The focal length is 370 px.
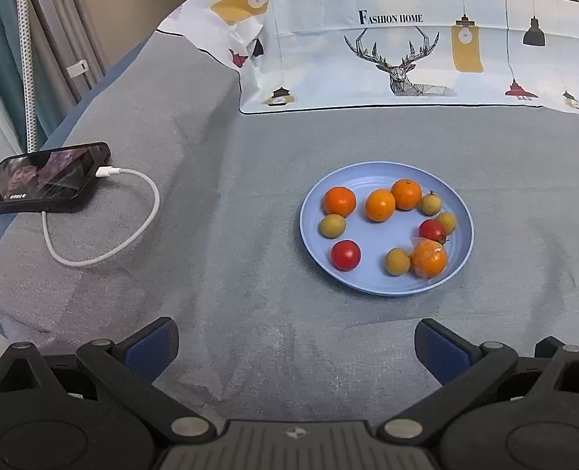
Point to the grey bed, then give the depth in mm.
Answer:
(212, 274), 399 mm

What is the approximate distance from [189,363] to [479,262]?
1.064 ft

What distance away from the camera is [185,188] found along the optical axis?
38.5cm

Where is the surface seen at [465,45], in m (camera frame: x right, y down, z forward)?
(0.356, -0.386, 0.602)

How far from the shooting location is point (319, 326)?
343 millimetres

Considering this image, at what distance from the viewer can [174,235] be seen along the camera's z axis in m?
0.355

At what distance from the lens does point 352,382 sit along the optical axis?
0.304 meters

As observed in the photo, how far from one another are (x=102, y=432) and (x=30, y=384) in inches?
1.72

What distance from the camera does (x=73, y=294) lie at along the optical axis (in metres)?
0.226

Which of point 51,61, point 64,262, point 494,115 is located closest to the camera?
point 64,262

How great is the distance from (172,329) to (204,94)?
0.398m

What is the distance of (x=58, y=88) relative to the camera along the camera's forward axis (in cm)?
70.9

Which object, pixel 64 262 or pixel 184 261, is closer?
pixel 64 262

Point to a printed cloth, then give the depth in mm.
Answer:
(406,54), 639 mm

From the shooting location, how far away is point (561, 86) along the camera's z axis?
572 mm

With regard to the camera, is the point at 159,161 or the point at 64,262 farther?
the point at 159,161

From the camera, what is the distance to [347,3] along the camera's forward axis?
0.590 meters

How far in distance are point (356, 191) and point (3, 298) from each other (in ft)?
1.302

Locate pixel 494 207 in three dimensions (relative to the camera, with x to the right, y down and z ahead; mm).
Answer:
(264, -35, 413)
